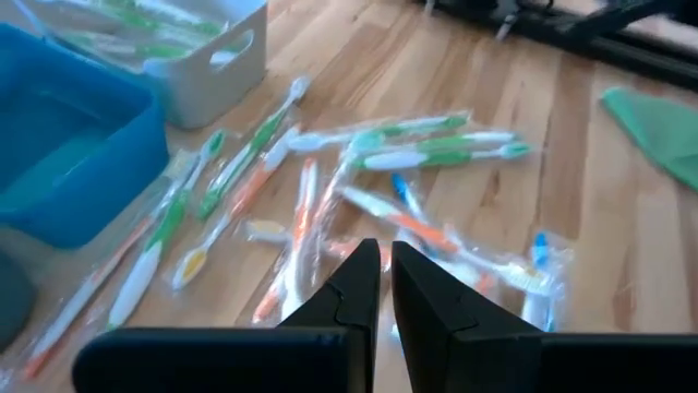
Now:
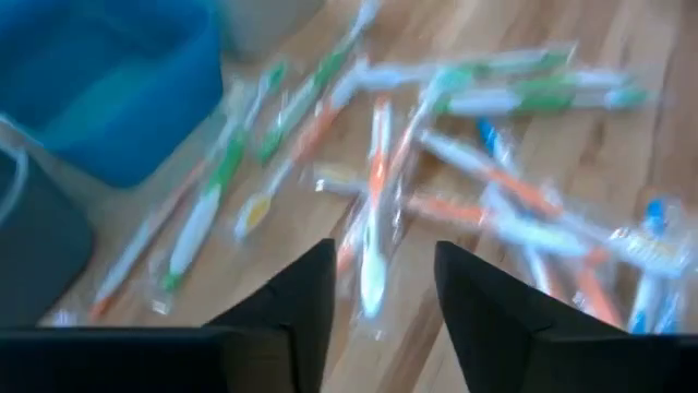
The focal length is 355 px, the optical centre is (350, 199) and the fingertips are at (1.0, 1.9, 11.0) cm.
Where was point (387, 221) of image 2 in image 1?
[307, 264]
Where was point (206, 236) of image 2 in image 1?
[145, 289]
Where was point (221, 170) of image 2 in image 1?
[163, 228]
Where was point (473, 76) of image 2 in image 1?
[387, 137]
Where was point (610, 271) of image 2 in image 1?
[497, 296]
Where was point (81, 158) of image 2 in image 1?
[28, 222]
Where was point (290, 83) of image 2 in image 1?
[229, 149]
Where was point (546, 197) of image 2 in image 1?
[449, 236]
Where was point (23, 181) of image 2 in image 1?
out of view
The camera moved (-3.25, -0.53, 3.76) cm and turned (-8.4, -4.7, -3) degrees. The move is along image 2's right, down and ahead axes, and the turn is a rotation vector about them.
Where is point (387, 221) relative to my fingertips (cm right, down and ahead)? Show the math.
Match in image 1: (307, 264)
Lens distortion: small
Without the rotation = (307, 264) rotated by (8.4, 4.7, 3) degrees = (335, 209)
Shift in x = 335 - 387 = -52 px
Pixels from centre = 335 - 350 = -15 px
Depth = (focal length × move right - pixels from centre × move ahead) / shift = (355 × (-3.25) - (-15) × 3.76) / (-52) = (-1153.75 - (-56.4)) / (-52) = -1097.35 / (-52) = 21.1 cm
Right of the camera = (x - centre x) × depth / focal length = (387 - 350) × 21.1 / 355 = 2.2 cm
Down from the camera = (y - centre y) × depth / focal length = (221 - 199) × 21.1 / 355 = 1.3 cm
From the fingertips = (right, down, depth) - fingertips = (2.2, 1.3, 21.1) - (1.0, 1.9, 11.0) = (1.2, -0.6, 10.1) cm
Between the fingers? no
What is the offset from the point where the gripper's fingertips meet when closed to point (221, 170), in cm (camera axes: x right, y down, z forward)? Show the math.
Match in image 1: (163, 228)
Lens distortion: small, but the parallax is too slight for a reliable depth
Estimated depth ≈ 24.0 cm
Right of the camera = (x - centre x) × depth / focal length = (221 - 350) × 24.0 / 355 = -8.7 cm
Down from the camera = (y - centre y) × depth / focal length = (170 - 199) × 24.0 / 355 = -2.0 cm
From the fingertips = (right, down, depth) - fingertips = (-8.7, -2.0, 24.0) - (1.0, 1.9, 11.0) = (-9.7, -3.9, 13.0) cm
Between the fingers? no
